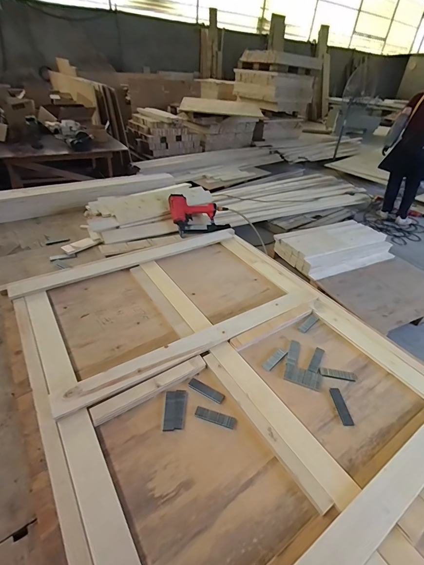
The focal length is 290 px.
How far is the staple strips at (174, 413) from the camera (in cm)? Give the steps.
Edges: (177, 390), (173, 431)
True span ≈ 11.0 cm
Apparent span = √((177 - 173)² + (431 - 390)²) = 41 px
Depth = focal length · true span / apparent span = 290 · 11.0 / 41 = 77.8 cm
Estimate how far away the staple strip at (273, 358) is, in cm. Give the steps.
Edges: (284, 349), (264, 369)
True span ≈ 9.0 cm
Apparent span = √((284 - 264)² + (369 - 349)²) = 28 px
Depth = focal length · true span / apparent span = 290 · 9.0 / 28 = 93.2 cm
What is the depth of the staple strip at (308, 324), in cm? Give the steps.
Edges: (299, 332), (316, 315)
True span ≈ 8.3 cm
Apparent span = √((316 - 299)² + (332 - 315)²) = 24 px
Depth = focal length · true span / apparent span = 290 · 8.3 / 24 = 100.3 cm
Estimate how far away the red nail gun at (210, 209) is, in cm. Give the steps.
Edges: (169, 208), (228, 208)
True span ≈ 32.3 cm
Apparent span = 228 - 169 = 59 px
Depth = focal length · true span / apparent span = 290 · 32.3 / 59 = 158.8 cm
